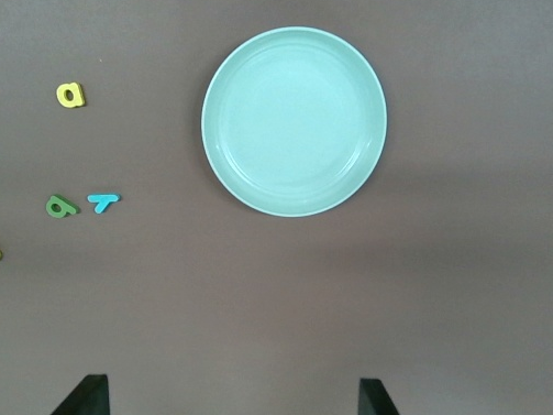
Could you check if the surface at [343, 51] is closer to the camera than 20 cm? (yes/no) No
